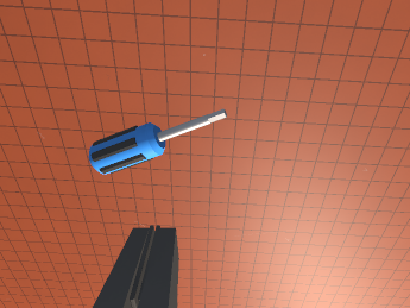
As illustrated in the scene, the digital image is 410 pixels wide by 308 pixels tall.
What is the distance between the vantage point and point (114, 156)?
0.557ft

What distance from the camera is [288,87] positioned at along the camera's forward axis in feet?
0.53

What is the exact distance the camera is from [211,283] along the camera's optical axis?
0.879 ft

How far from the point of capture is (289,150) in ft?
0.60

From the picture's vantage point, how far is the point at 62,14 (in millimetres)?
149

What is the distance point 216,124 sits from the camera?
177mm

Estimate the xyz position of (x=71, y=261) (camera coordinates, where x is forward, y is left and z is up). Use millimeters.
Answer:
(260, 114, -92)

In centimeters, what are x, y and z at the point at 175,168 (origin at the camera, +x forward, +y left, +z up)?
(19.7, 1.9, -1.0)

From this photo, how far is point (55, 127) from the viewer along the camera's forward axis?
18.5 centimetres

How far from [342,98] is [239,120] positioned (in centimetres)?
5.9

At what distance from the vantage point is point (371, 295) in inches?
10.46

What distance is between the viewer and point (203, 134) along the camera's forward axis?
18.1 centimetres

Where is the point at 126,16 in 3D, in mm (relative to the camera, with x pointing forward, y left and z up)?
(147, 38, 67)
